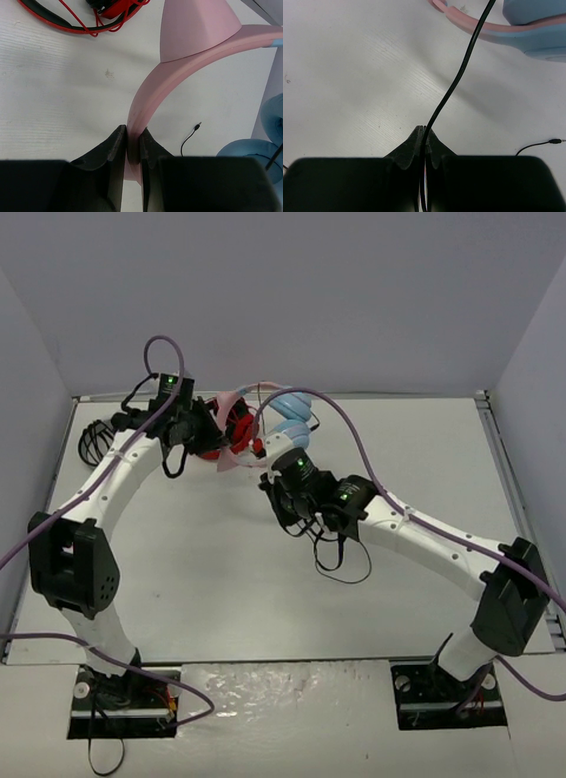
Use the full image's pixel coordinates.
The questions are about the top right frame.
Depth to point (447, 27), please. A rough figure will do.

about 32 cm

What depth does the camera see point (379, 134) at? A rough figure will do.

about 33 cm

At what distance from the camera does point (313, 205) appear? A rough figure will do.

about 3 cm

For this image, is point (547, 101) less than 80 cm away from the camera? Reply YES or NO.

YES

Looking at this photo, what's the depth of point (409, 196)? A rough figure will do.

about 6 cm

Say the depth of point (455, 111). A rough figure will do.

about 32 cm

distance from camera to point (312, 121)? A rough figure will do.

about 33 cm

Point (455, 111) to point (313, 205), how far? A rough figure will do.

about 30 cm

